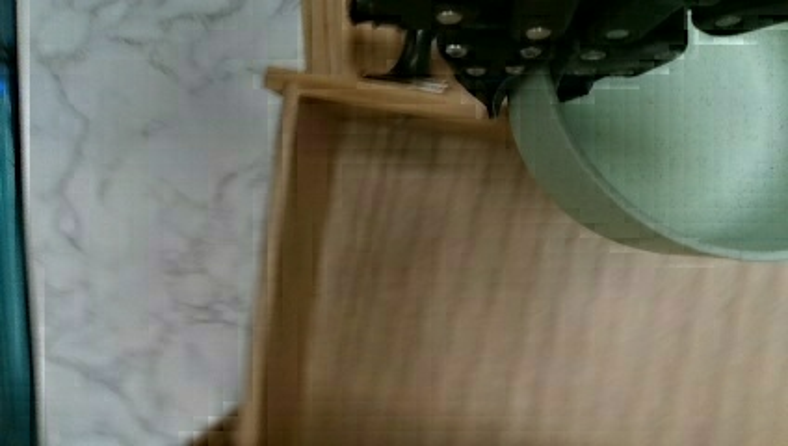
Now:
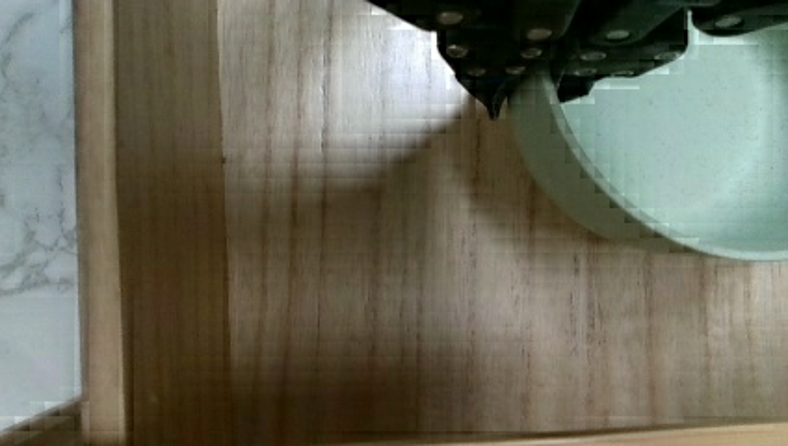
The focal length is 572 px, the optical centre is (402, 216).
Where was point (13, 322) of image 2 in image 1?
[198, 336]
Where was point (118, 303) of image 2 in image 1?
[247, 399]
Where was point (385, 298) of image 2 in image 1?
[379, 389]
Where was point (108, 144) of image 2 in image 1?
[256, 339]
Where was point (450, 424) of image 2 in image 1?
out of view
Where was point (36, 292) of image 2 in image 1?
[211, 324]
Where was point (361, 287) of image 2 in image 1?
[368, 379]
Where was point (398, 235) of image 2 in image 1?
[393, 358]
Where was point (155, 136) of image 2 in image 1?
[276, 319]
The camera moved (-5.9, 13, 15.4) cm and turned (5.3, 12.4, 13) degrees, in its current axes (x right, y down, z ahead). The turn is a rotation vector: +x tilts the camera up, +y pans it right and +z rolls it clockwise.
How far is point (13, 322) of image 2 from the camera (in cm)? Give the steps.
In image 1: (198, 336)
Lens distortion: small
Without the rotation = (198, 336) rotated by (-5.3, -12.4, -13) degrees = (81, 473)
Shift in y = 473 - 322 = 151 px
Pixels from centre = 473 - 216 = 257 px
Depth = (focal length × move down - pixels from centre × move ahead) / shift = (572 × 13 - 257 × 15.4) / 151 = (7436 - 3957.8) / 151 = 3478.2 / 151 = 23.0 cm
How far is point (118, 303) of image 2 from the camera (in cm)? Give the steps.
In image 1: (247, 399)
Lens distortion: small
Without the rotation = (247, 399) rotated by (-5.3, -12.4, -13) degrees = (154, 526)
Shift in y = 526 - 303 = 223 px
Pixels from centre = 526 - 216 = 310 px
Depth = (focal length × move down - pixels from centre × move ahead) / shift = (572 × 13 - 310 × 15.4) / 223 = (7436 - 4774) / 223 = 2662 / 223 = 11.9 cm
